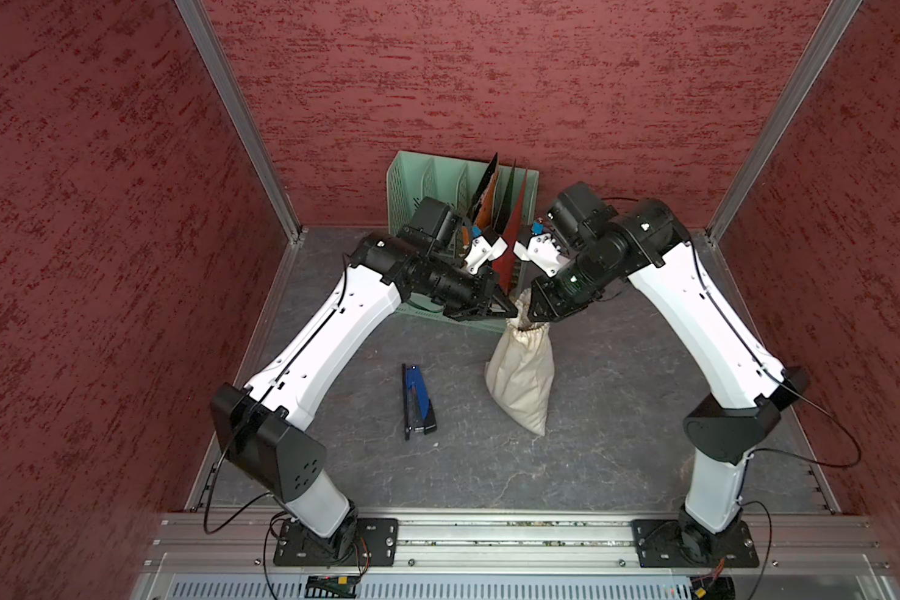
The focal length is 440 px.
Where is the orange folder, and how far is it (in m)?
(487, 200), 0.862 m
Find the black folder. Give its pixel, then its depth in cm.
(477, 202), 85.1 cm
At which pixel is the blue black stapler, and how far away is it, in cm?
(419, 416), 87.2 cm
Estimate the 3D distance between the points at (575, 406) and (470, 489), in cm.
26.7
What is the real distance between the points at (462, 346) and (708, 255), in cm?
72.5
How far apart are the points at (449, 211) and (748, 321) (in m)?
0.907
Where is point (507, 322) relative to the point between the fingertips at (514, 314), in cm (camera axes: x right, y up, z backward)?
-1.3, -1.1, 1.8
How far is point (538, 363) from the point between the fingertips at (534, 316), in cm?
10.4
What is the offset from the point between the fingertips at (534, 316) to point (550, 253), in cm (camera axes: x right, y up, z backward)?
1.7, 9.9, 6.3
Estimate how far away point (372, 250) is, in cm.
53.1
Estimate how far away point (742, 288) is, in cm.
117.1
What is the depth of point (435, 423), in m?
0.877
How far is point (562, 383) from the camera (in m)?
0.948
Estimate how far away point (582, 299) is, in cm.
60.1
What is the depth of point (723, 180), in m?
1.143
